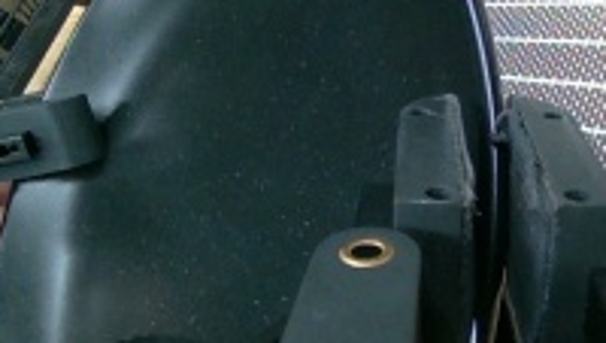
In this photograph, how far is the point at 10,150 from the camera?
0.785ft

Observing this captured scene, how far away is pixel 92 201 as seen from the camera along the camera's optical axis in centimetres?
24.6

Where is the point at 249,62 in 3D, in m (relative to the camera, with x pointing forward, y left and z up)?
(0.205, 0.015, 0.033)

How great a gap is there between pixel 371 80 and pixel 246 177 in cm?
5.1

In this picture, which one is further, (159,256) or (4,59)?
(4,59)

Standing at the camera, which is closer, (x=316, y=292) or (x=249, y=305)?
(x=316, y=292)

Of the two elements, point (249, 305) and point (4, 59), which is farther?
point (4, 59)

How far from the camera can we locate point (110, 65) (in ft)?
0.826

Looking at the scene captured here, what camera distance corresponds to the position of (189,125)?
0.221 meters

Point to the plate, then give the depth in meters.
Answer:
(268, 25), 0.201 meters

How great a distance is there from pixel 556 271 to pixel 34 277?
0.686 feet

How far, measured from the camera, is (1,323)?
24.1 cm

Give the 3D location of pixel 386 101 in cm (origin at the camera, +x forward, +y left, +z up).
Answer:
(15.9, -2.0, 1.7)

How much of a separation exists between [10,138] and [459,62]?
0.167 meters

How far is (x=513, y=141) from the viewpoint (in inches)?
3.69

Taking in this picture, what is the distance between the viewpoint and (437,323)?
0.263 ft

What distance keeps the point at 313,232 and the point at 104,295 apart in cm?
8.9

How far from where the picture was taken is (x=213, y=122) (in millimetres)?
212
